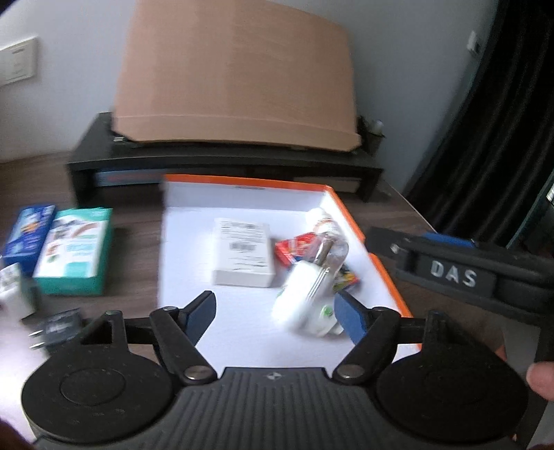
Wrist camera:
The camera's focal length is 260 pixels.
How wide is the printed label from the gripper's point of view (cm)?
4.9

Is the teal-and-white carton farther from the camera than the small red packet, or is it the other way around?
small red packet

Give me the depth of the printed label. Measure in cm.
25.5

